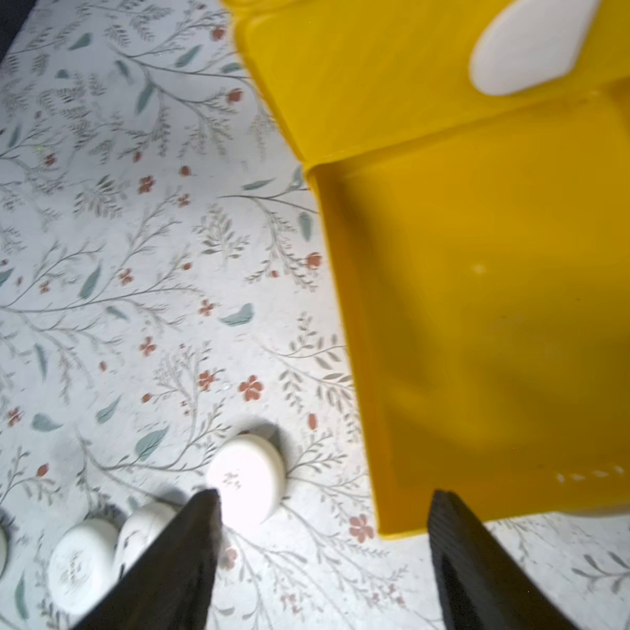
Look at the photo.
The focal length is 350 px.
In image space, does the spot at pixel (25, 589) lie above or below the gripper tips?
below
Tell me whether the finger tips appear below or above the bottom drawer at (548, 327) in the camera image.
below
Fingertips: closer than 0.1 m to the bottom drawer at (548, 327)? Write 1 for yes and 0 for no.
0
